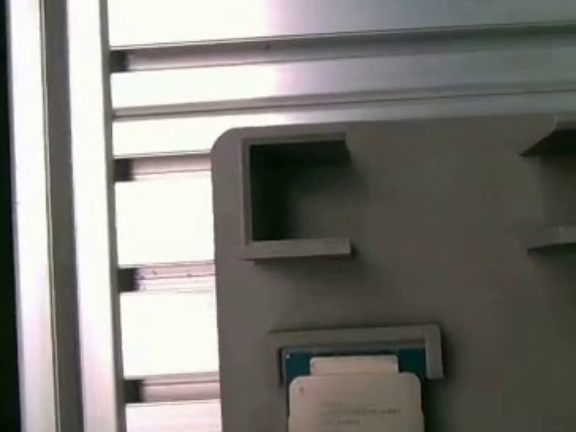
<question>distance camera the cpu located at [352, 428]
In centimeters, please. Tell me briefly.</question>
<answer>19.7 centimeters, roughly.</answer>
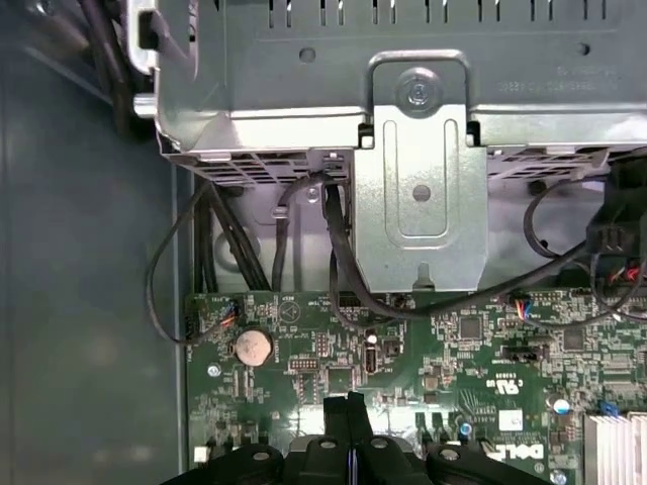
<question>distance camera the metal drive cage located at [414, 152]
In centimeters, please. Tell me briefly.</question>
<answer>14.5 centimeters, roughly.</answer>
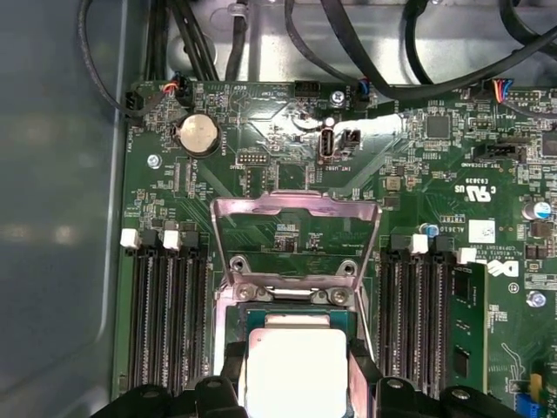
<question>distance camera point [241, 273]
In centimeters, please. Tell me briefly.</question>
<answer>17.4 centimeters, roughly.</answer>
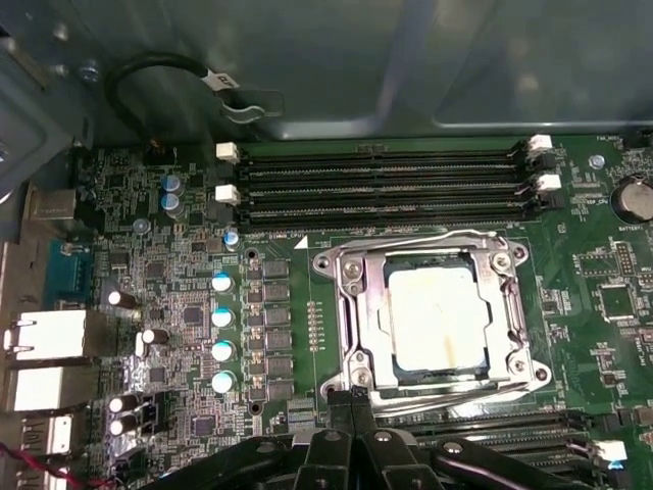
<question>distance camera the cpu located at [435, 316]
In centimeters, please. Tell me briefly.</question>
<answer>17.5 centimeters, roughly.</answer>
